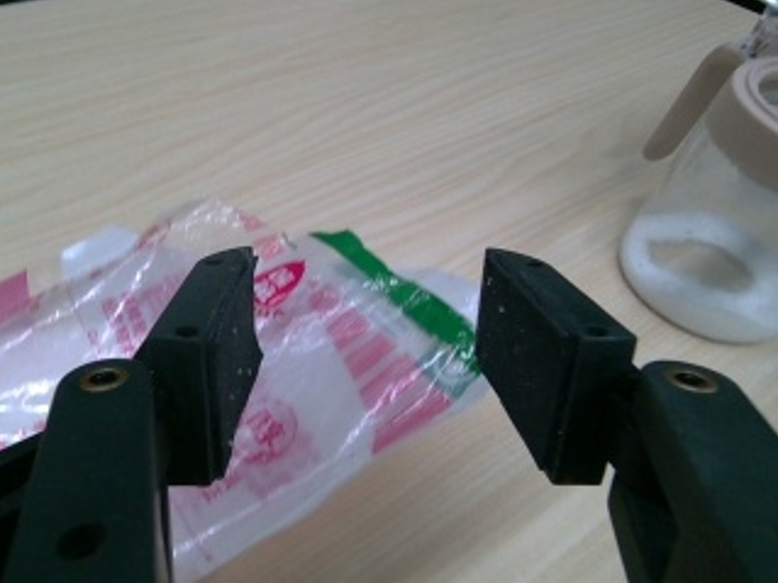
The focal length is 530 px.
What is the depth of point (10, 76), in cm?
33.6
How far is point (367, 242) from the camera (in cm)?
26.1
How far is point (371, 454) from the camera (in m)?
0.15
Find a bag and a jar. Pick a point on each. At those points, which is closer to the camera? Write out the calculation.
Bag: at (1, 364), depth ≈ 15.3 cm
Jar: at (757, 230), depth ≈ 19.4 cm
Comparison: 15.3 < 19.4
Closer to the camera: bag
